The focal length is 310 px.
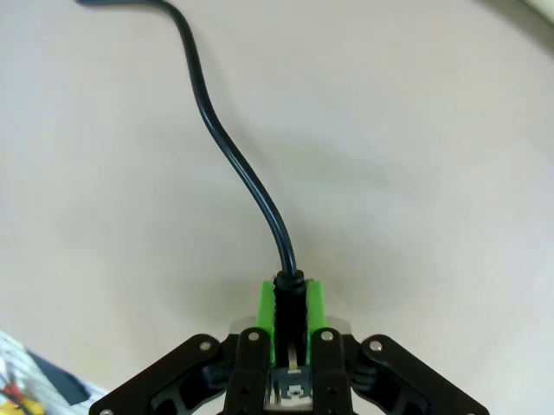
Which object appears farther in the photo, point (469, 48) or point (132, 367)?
point (132, 367)

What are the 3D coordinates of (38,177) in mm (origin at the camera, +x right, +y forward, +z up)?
(-184, 191, 28)

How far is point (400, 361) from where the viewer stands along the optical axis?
0.284 feet

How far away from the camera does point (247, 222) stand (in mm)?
196

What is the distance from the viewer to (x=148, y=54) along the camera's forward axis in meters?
0.18

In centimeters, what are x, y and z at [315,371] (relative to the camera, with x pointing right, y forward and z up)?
(1.1, 8.2, -4.5)

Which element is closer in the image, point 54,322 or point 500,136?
point 500,136

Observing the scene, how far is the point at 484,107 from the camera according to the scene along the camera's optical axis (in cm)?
18.1

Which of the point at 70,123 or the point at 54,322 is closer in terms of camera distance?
the point at 70,123

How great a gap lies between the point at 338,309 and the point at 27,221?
0.826ft

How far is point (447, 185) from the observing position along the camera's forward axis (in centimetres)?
19.1

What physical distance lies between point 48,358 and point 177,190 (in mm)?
218

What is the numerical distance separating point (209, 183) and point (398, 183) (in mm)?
121

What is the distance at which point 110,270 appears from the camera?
20.2 centimetres

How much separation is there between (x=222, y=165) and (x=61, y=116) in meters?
0.13

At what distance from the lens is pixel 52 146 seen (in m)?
0.19

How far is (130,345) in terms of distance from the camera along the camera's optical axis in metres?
0.21

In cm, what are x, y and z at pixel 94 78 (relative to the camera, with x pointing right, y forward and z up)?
(-12.8, 18.0, 9.6)

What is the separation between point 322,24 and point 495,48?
5.38 inches

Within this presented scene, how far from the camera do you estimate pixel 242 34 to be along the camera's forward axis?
0.18 meters

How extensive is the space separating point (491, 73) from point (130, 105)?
25.7 cm
